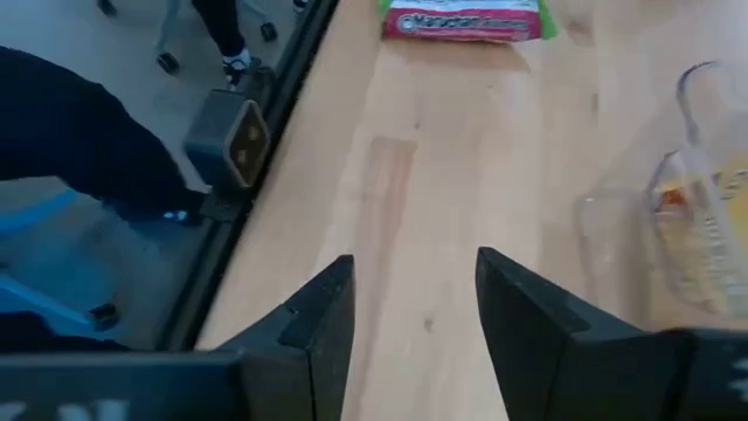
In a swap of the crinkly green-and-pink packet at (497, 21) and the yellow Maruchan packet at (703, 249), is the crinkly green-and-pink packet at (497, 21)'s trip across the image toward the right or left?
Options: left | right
right

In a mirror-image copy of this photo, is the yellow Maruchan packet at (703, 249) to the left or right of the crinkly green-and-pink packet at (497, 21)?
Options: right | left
left

